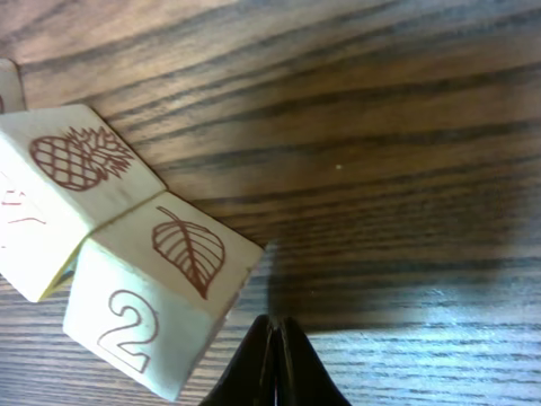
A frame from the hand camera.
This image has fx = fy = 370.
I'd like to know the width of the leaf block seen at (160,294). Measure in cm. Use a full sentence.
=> A gripper closing on the leaf block seen at (160,294) needs an opening of about 3.1 cm.
